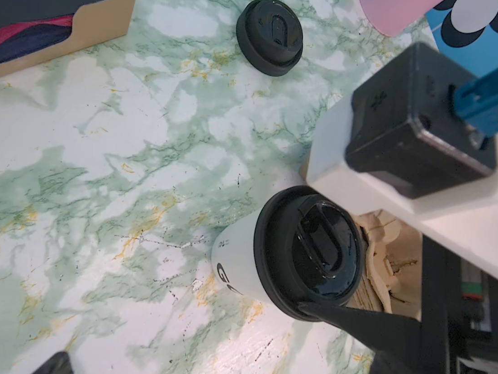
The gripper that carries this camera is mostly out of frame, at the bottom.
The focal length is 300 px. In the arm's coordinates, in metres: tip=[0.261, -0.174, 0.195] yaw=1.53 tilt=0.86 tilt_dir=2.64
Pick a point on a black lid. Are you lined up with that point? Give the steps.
Black lid: pixel (268, 24)
Where the gripper would land if it went straight down: (113, 319)
Gap right in the image ≈ 0.145 m
Gap up in the image ≈ 0.306 m
Image right, in the arm's axes = (cos(yaw), sin(yaw)) = (cos(1.53), sin(1.53)) = (0.041, 0.999)
Image up, in the arm's axes = (-sin(yaw), cos(yaw)) = (-0.999, 0.041)
Move = gap right × image right + gap up × image up = 0.145 × (0.041, 0.999) + 0.306 × (-0.999, 0.041) = (-0.300, 0.157) m
New position = tip + move = (0.261, -0.174) + (-0.300, 0.157) = (-0.039, -0.017) m
Distance to move = √((-0.300)² + 0.157²) = 0.339 m
Lined up (within 0.02 m)? 0.339 ≥ 0.02, so no
